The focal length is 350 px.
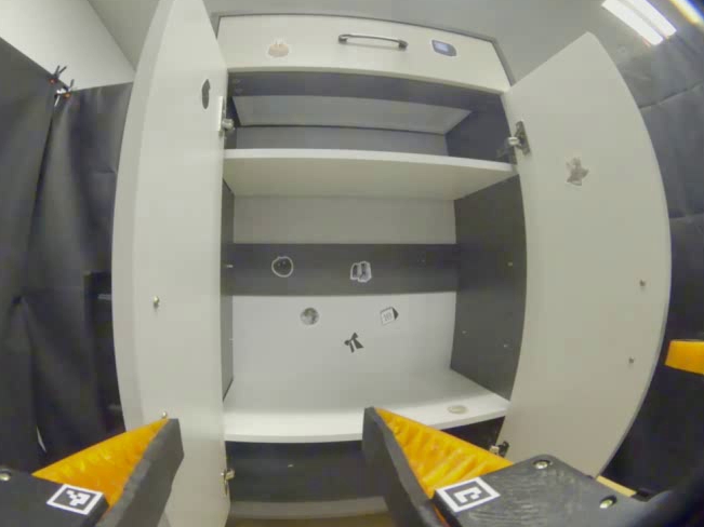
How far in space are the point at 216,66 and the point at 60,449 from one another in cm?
122.1

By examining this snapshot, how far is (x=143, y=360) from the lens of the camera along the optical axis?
0.185 meters

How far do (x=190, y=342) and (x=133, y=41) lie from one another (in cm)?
321.4

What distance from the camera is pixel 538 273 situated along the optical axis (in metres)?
0.506

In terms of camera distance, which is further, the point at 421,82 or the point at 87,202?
the point at 87,202

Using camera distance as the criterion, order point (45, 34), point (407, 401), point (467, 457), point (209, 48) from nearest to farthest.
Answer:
1. point (467, 457)
2. point (209, 48)
3. point (407, 401)
4. point (45, 34)

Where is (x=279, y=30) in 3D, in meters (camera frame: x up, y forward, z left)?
(0.447, 0.451, 0.094)

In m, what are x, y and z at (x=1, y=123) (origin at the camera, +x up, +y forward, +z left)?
(0.464, 0.515, 0.969)

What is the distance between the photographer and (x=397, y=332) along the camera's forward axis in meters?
0.770

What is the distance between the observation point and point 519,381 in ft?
1.745

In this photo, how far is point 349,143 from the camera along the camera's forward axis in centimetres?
72.4

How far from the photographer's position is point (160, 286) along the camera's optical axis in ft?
0.724

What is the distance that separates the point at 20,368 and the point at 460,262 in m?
1.160

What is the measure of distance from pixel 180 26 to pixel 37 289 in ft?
3.029

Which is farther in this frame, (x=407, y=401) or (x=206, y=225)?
(x=407, y=401)

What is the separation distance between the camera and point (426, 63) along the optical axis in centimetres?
49.8

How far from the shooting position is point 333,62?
1.519ft
